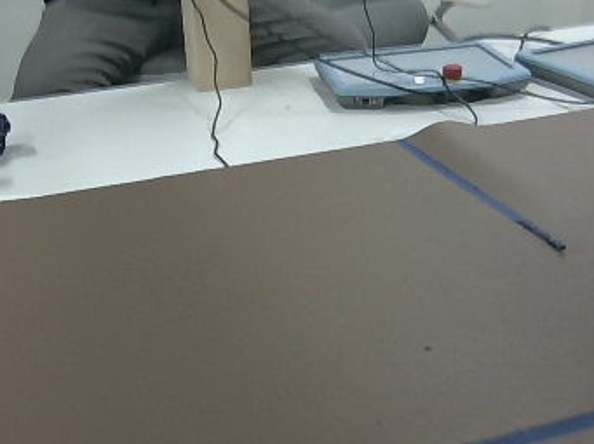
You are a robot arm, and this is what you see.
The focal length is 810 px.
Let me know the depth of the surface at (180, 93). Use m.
Close to 1.319 m.
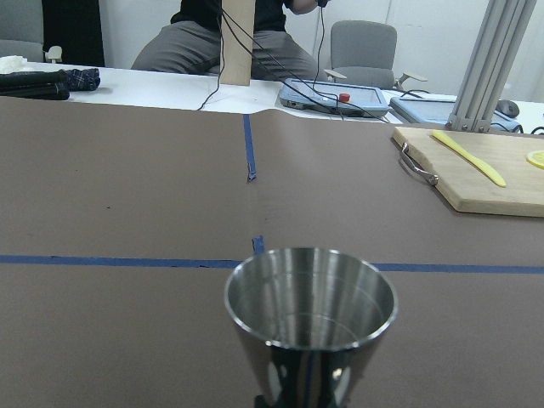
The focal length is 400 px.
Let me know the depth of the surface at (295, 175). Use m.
Close to 0.493 m.
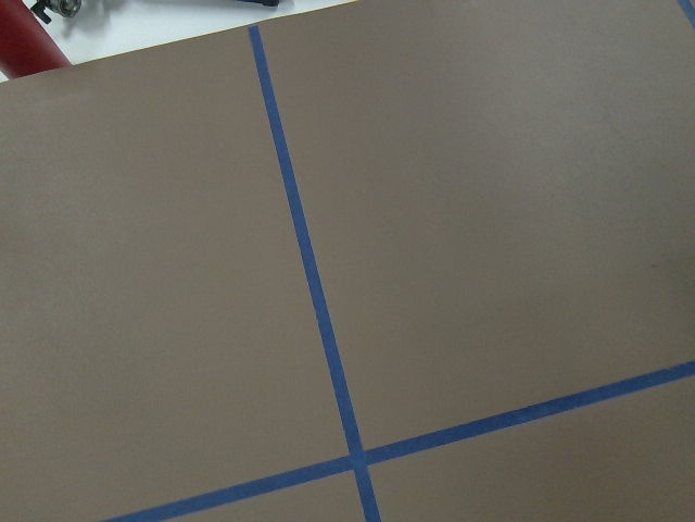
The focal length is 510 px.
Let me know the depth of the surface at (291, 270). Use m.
Close to 0.401 m.
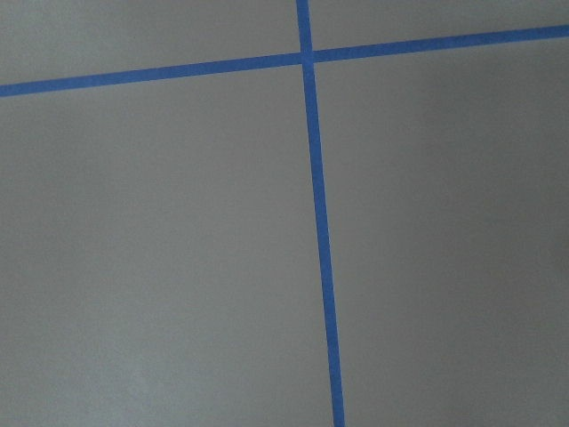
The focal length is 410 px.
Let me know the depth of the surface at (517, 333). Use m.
Close to 0.365 m.
